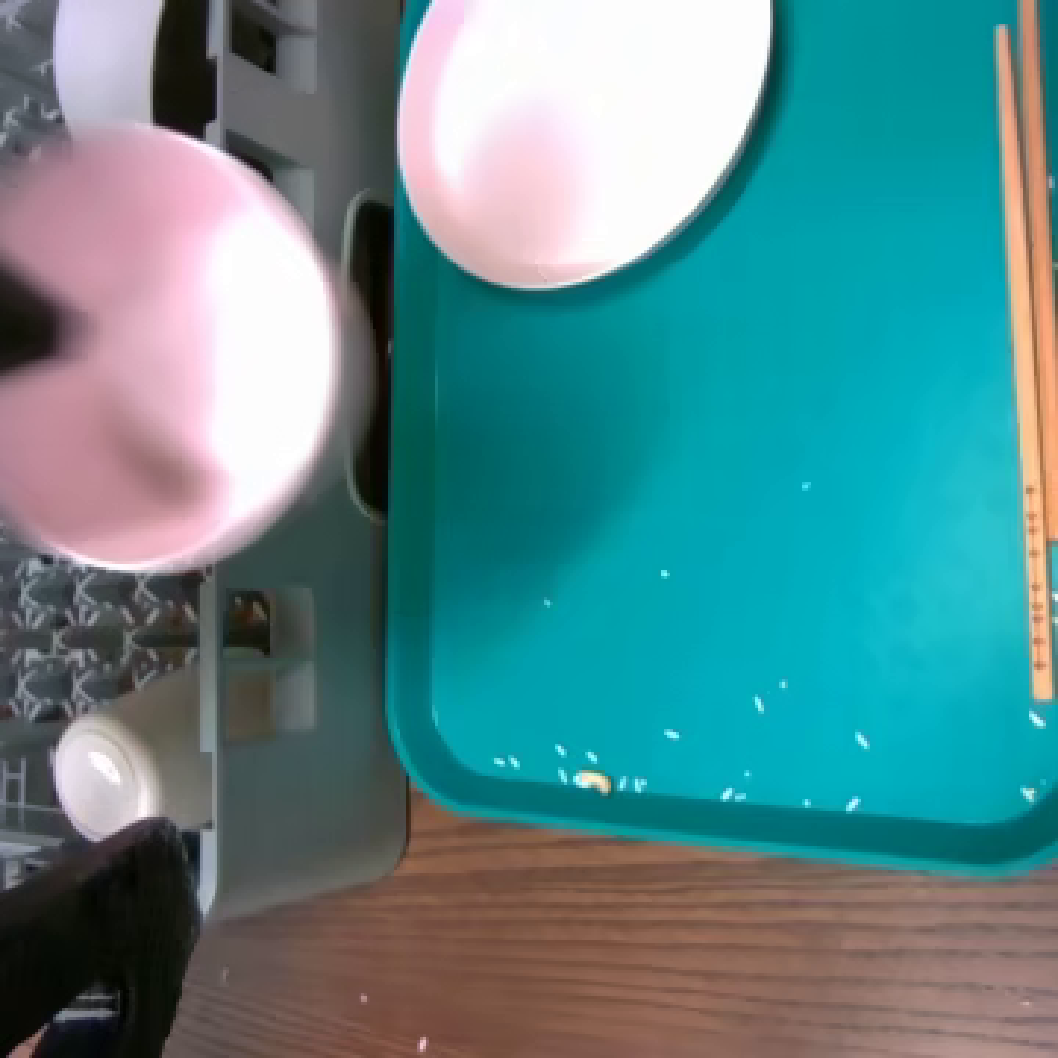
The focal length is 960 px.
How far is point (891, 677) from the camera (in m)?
0.348
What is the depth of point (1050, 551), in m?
0.324
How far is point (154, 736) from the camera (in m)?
0.385
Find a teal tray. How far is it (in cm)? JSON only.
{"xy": [706, 571], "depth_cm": 38.3}
